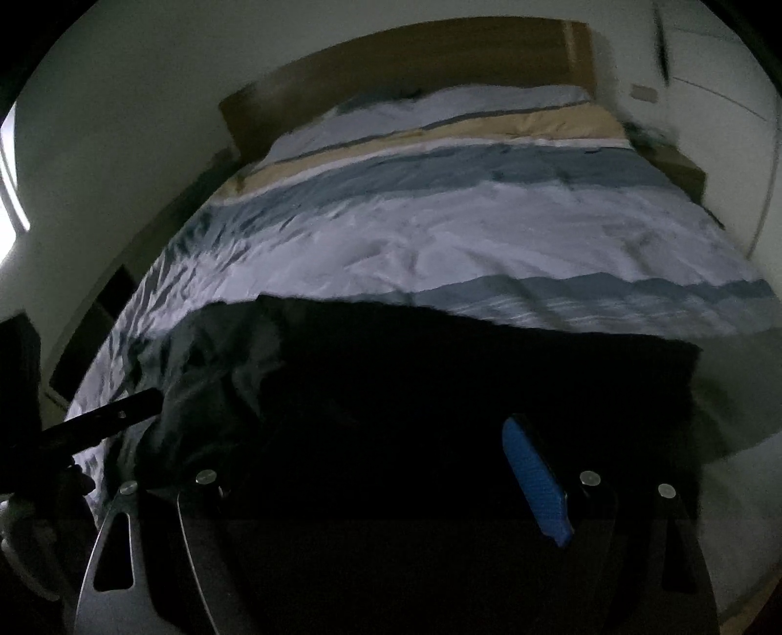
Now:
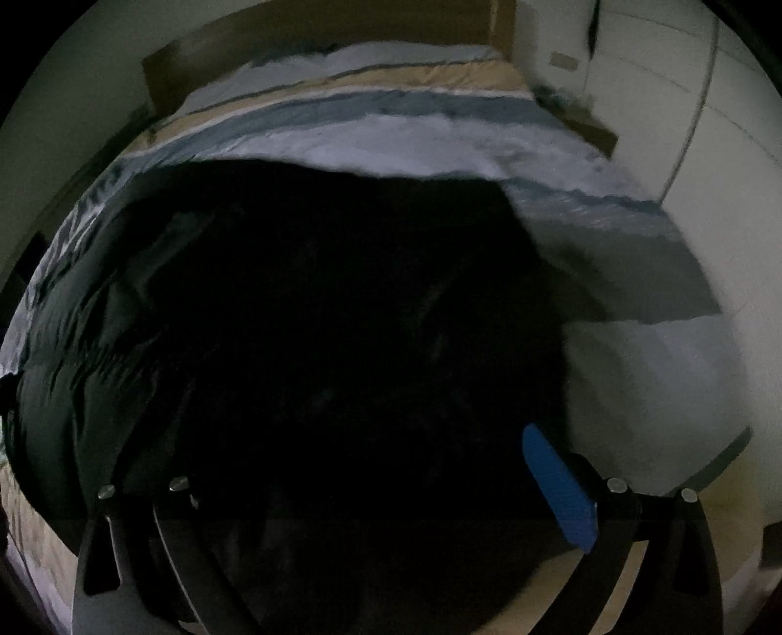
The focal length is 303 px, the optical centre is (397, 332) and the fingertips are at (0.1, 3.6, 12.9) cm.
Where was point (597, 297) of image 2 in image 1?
[724, 430]
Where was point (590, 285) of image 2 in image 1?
[719, 414]
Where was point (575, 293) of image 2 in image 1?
[708, 434]
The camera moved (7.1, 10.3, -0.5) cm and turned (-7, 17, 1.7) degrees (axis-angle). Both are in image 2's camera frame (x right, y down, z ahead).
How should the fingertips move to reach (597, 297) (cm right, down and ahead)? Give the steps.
Match in image 1: (724, 430)
Lens distortion: too large to triangulate
Depth by eye ≈ 26.8 cm
Right of the camera ≈ 21.1 cm
Down from the camera ≈ -3.7 cm
Offset = (right, down, depth) - fingertips = (21.1, -3.7, 26.8) - (0.1, 3.6, 12.9) = (21.0, -7.3, 13.9) cm
Between the fingers? no
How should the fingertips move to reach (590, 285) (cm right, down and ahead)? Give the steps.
Match in image 1: (719, 414)
Lens distortion: too large to triangulate
Depth by eye ≈ 27.6 cm
Right of the camera ≈ 20.9 cm
Down from the camera ≈ -5.2 cm
Offset = (right, down, depth) - fingertips = (20.9, -5.2, 27.6) - (0.1, 3.6, 12.9) = (20.8, -8.8, 14.7) cm
Between the fingers? no
